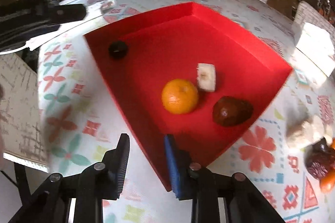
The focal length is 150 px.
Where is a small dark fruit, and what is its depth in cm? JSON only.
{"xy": [118, 49], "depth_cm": 20.3}
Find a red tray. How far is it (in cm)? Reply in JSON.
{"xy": [173, 33], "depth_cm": 23.8}
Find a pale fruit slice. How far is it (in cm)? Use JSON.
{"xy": [207, 77], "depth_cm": 15.3}
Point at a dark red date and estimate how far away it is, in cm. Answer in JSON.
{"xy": [233, 111], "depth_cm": 12.5}
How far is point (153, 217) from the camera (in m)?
0.101
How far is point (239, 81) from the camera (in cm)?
17.0
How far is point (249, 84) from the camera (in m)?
0.166
